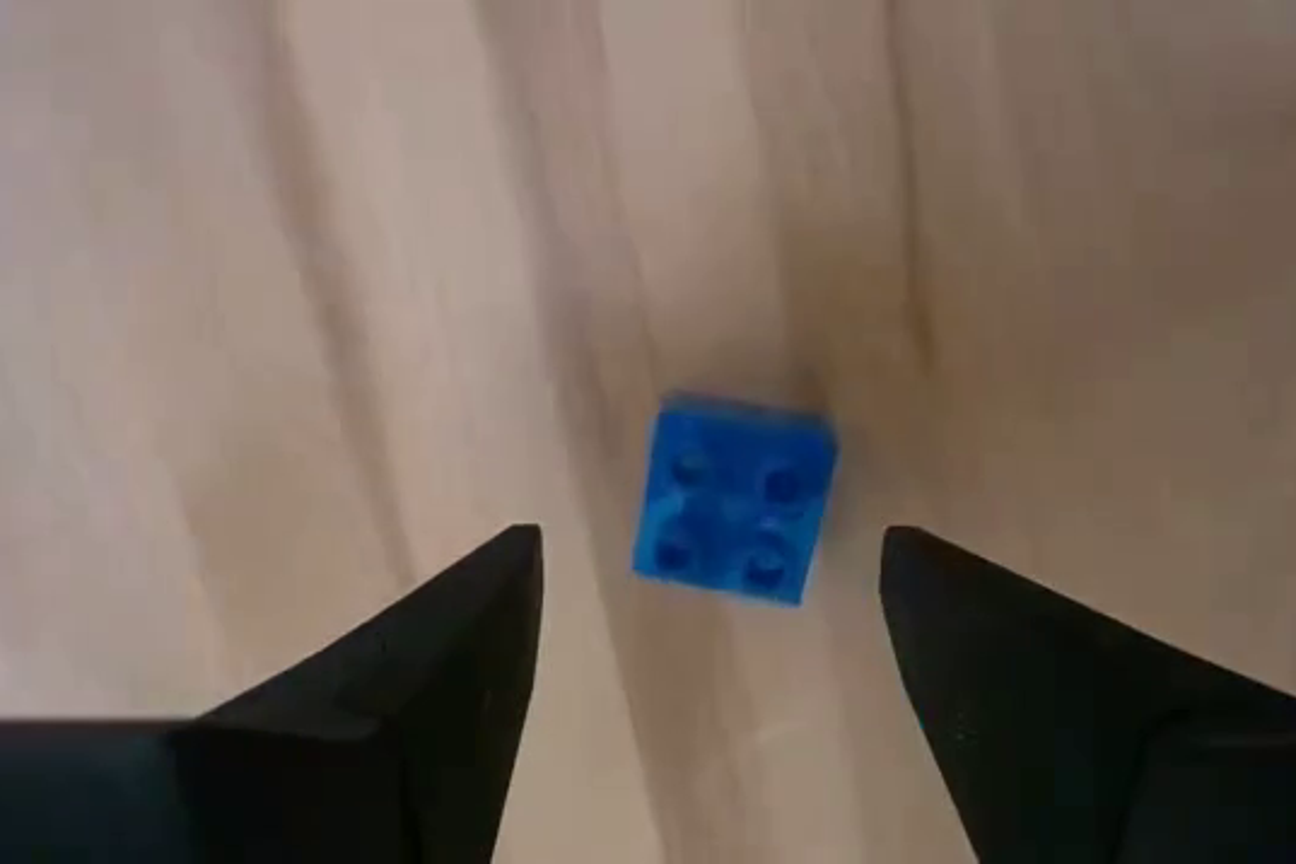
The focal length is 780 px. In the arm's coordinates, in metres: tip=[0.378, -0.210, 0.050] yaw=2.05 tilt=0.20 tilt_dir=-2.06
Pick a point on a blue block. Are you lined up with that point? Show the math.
Blue block: pixel (739, 476)
Spot straight below the gripper: (714, 504)
Gap right in the picture ≈ 0.005 m
Gap up in the picture ≈ 0.005 m
Picture right, in the arm's axes = (cos(yaw), sin(yaw)) = (cos(2.05), sin(2.05)) = (-0.461, 0.887)
Picture up, in the arm's axes = (-sin(yaw), cos(yaw)) = (-0.887, -0.461)
Move = gap right × picture right + gap up × picture up = 0.005 × (-0.461, 0.887) + 0.005 × (-0.887, -0.461) = (-0.007, 0.002) m
Target = tip + move = (0.378, -0.210) + (-0.007, 0.002) = (0.371, -0.208) m
Distance to move = √((-0.007)² + 0.002²) = 0.007 m
Lined up (within 0.02 m)? 0.007 < 0.02, so yes
